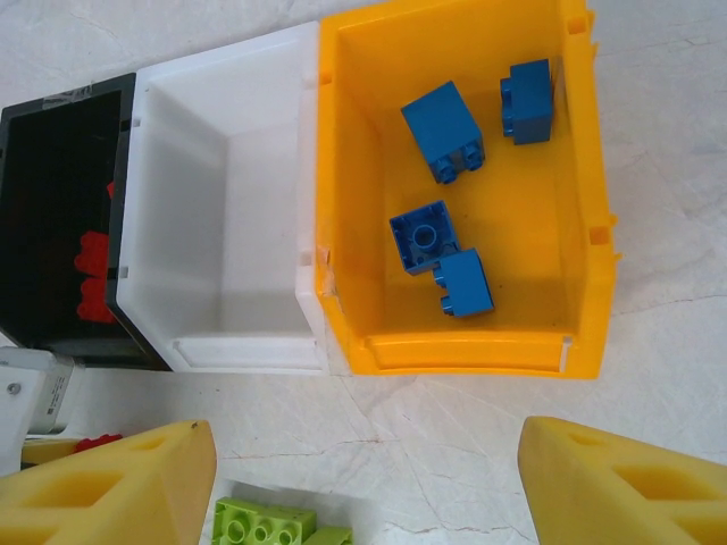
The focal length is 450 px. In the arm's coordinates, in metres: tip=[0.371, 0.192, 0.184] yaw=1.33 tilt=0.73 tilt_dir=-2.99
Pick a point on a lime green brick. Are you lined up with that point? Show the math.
Lime green brick: pixel (264, 522)
Going straight down, the gripper lands at: (462, 393)
Gap right in the picture ~ -0.116 m
Gap up in the picture ~ -0.075 m
Picture right, in the arm's axes = (cos(yaw), sin(yaw)) = (cos(1.33), sin(1.33)) = (0.238, 0.971)
Picture up, in the arm's axes = (-sin(yaw), cos(yaw)) = (-0.971, 0.238)
Move = gap right * picture right + gap up * picture up = -0.116 * (0.238, 0.971) + (-0.075) * (-0.971, 0.238) = (0.045, -0.130) m
Goal = tip + move = (0.371, 0.192) + (0.045, -0.130) = (0.416, 0.062) m
Distance to move = sqrt(0.045**2 + (-0.130)**2) = 0.138 m
Lined up (within 0.02 m)? 0.138 >= 0.02, so no
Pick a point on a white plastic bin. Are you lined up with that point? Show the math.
White plastic bin: pixel (228, 227)
Going straight down, the gripper lands at: (462, 393)
Gap right in the picture ~ -0.155 m
Gap up in the picture ~ 0.111 m
Picture right, in the arm's axes = (cos(yaw), sin(yaw)) = (cos(1.33), sin(1.33)) = (0.238, 0.971)
Picture up, in the arm's axes = (-sin(yaw), cos(yaw)) = (-0.971, 0.238)
Move = gap right * picture right + gap up * picture up = -0.155 * (0.238, 0.971) + 0.111 * (-0.971, 0.238) = (-0.145, -0.124) m
Goal = tip + move = (0.371, 0.192) + (-0.145, -0.124) = (0.226, 0.068) m
Distance to move = sqrt((-0.145)**2 + (-0.124)**2) = 0.191 m
Lined up (within 0.02 m)? 0.191 >= 0.02, so no
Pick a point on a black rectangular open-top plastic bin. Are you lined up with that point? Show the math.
Black rectangular open-top plastic bin: pixel (57, 170)
Going straight down, the gripper lands at: (462, 393)
Gap right in the picture ~ -0.274 m
Gap up in the picture ~ 0.156 m
Picture right, in the arm's axes = (cos(yaw), sin(yaw)) = (cos(1.33), sin(1.33)) = (0.238, 0.971)
Picture up, in the arm's axes = (-sin(yaw), cos(yaw)) = (-0.971, 0.238)
Move = gap right * picture right + gap up * picture up = -0.274 * (0.238, 0.971) + 0.156 * (-0.971, 0.238) = (-0.217, -0.229) m
Goal = tip + move = (0.371, 0.192) + (-0.217, -0.229) = (0.154, -0.037) m
Distance to move = sqrt((-0.217)**2 + (-0.229)**2) = 0.315 m
Lined up (within 0.02 m)? 0.315 >= 0.02, so no
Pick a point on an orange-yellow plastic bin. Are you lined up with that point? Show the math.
Orange-yellow plastic bin: pixel (523, 227)
Going straight down, the gripper lands at: (462, 393)
Gap right in the picture ~ 0.039 m
Gap up in the picture ~ 0.090 m
Picture right, in the arm's axes = (cos(yaw), sin(yaw)) = (cos(1.33), sin(1.33)) = (0.238, 0.971)
Picture up, in the arm's axes = (-sin(yaw), cos(yaw)) = (-0.971, 0.238)
Move = gap right * picture right + gap up * picture up = 0.039 * (0.238, 0.971) + 0.090 * (-0.971, 0.238) = (-0.078, 0.059) m
Goal = tip + move = (0.371, 0.192) + (-0.078, 0.059) = (0.293, 0.251) m
Distance to move = sqrt((-0.078)**2 + 0.059**2) = 0.098 m
Lined up (within 0.02 m)? 0.098 >= 0.02, so no
